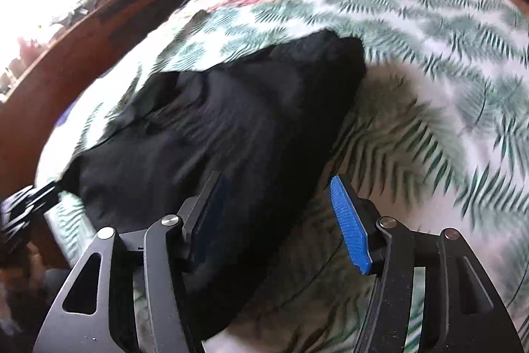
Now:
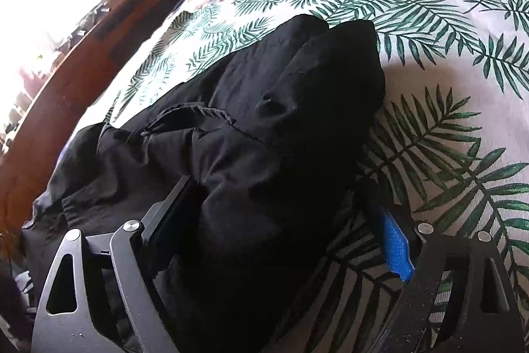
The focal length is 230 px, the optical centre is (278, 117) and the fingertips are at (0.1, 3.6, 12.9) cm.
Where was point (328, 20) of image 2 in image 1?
[337, 35]
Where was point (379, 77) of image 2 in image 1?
[359, 75]
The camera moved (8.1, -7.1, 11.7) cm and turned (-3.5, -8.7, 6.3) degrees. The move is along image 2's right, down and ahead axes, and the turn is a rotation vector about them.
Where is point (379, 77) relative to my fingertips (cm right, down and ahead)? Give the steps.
Same point in image 1: (359, 75)
Lens distortion: too large to triangulate
Depth ≈ 13.8 cm
Right of the camera ≈ 6.5 cm
Down from the camera ≈ -2.6 cm
Offset = (right, down, depth) - fingertips = (6.5, -2.6, 13.8) - (0.1, 3.6, 12.9) = (6.4, -6.2, 0.9) cm
If I closed now, would that point be between the fingertips? no
